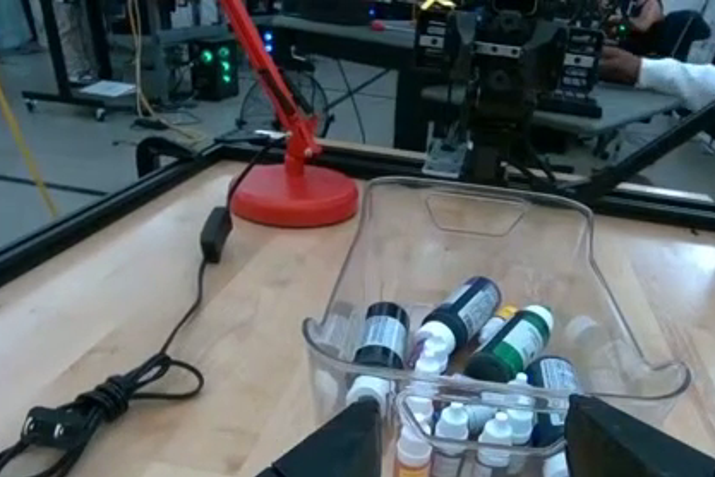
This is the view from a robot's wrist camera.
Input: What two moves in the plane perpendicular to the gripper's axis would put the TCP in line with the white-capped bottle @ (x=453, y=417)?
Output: right: 0.6 cm and down: 7.5 cm
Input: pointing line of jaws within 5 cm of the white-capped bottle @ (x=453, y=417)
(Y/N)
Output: N
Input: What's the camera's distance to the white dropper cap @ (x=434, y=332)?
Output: 37.9 cm
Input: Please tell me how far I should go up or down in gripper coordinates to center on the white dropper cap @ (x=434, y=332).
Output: down: 8.5 cm
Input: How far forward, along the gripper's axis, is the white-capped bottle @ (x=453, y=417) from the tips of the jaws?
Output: 12.5 cm
